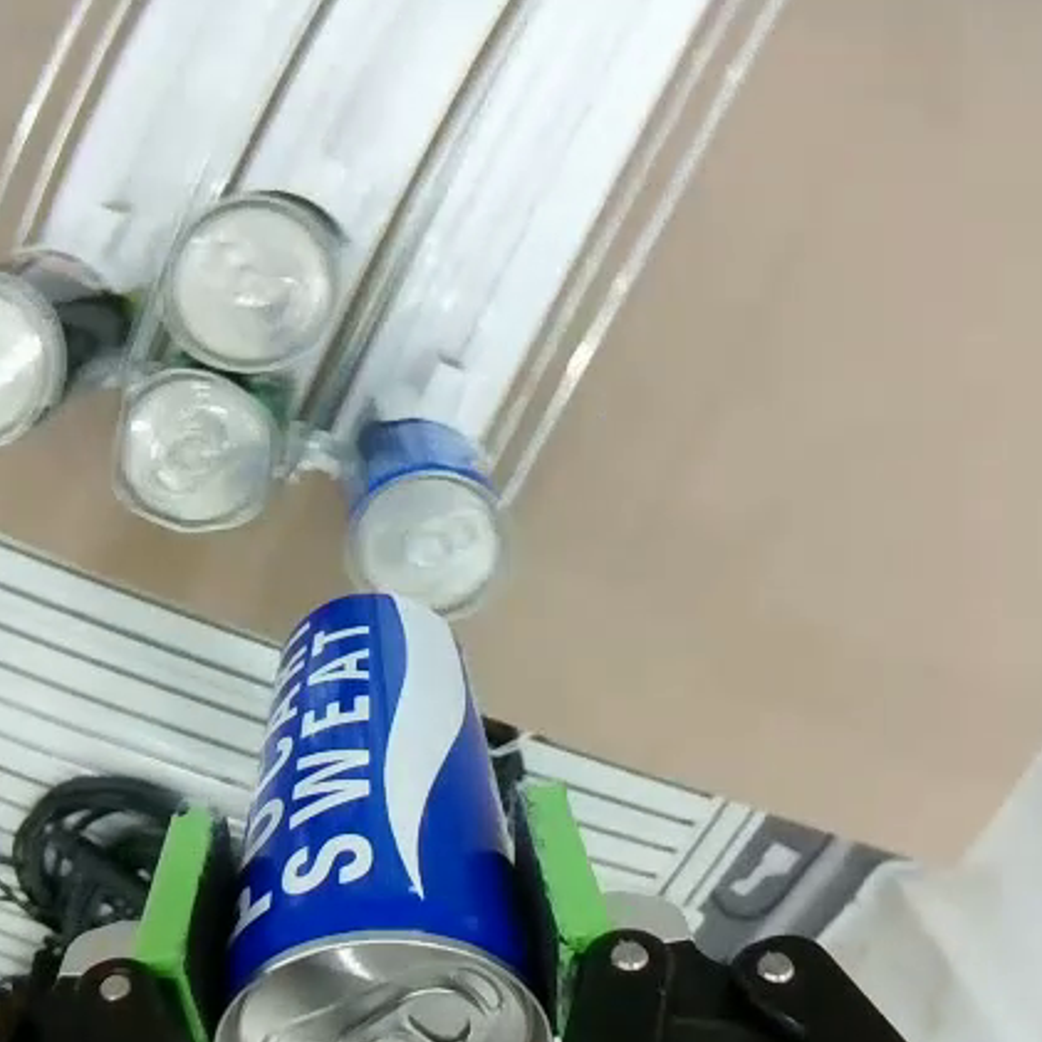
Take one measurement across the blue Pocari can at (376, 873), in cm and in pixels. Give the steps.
Physical size ≈ 4.1 cm
Opposite edges: (244, 855), (514, 892)
Apparent size = √((514 − 244)² + (892 − 855)²) = 273 px
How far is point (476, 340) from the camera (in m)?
0.39
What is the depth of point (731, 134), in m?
0.37
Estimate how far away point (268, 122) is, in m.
0.34
